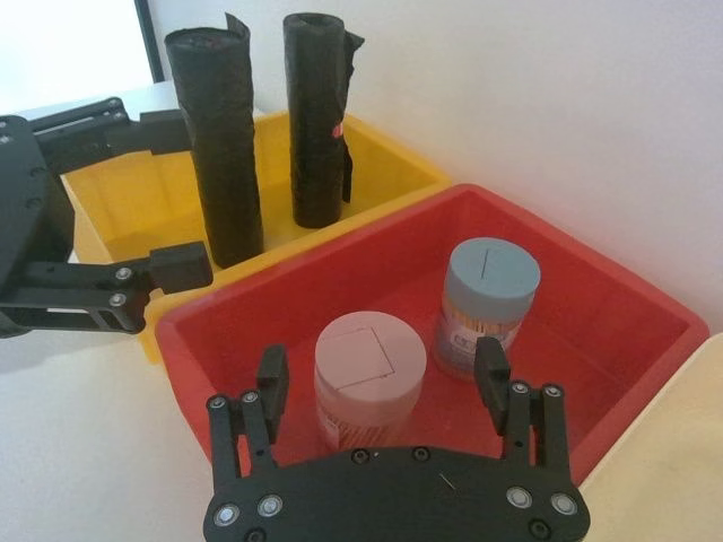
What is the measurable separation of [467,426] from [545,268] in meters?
0.12

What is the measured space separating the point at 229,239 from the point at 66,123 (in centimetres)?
13.9

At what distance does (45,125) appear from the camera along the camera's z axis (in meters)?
0.18

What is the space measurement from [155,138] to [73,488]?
0.18 metres

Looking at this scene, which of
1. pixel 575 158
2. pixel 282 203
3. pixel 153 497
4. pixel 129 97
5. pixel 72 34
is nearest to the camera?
pixel 153 497

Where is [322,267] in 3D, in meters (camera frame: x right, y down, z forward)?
(-0.024, -0.002, 0.265)

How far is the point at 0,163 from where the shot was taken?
0.16m

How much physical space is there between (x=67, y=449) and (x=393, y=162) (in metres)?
0.29

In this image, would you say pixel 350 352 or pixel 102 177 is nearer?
pixel 350 352

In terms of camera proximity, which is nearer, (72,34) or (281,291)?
(281,291)

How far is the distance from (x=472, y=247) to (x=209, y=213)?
17.7 cm

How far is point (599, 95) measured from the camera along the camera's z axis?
27.4 centimetres

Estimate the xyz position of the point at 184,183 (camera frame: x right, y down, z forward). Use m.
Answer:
(-0.148, -0.072, 0.366)

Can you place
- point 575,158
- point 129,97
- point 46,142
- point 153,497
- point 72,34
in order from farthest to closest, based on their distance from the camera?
point 72,34
point 129,97
point 575,158
point 153,497
point 46,142

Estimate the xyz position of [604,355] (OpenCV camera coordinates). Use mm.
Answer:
(155, 54, 283)

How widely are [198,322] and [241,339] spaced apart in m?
0.03

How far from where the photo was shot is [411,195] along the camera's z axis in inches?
12.31

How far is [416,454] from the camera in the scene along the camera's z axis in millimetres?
112

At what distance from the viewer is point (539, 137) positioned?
1.040ft

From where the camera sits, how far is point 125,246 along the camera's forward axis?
34.8cm

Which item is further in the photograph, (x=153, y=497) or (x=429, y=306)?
(x=429, y=306)

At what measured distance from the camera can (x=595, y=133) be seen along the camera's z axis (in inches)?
11.20

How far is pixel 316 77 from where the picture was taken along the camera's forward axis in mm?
298
